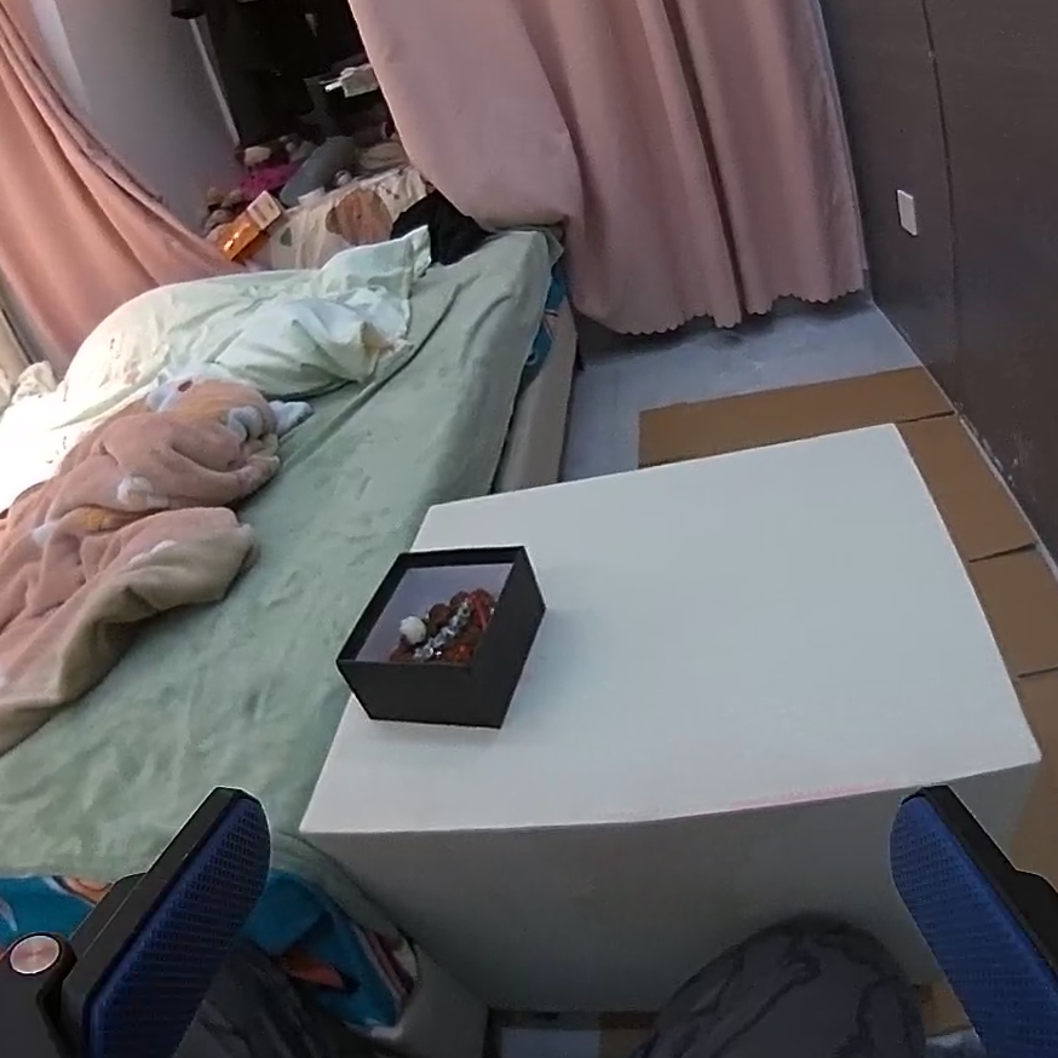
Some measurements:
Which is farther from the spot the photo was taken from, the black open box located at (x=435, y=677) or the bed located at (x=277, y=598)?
The bed.
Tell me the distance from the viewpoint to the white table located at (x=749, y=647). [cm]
Around 46.1 cm.
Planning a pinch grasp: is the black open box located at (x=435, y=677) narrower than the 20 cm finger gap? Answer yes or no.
Yes.
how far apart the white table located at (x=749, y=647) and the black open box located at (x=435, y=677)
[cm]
Around 19.7 cm.
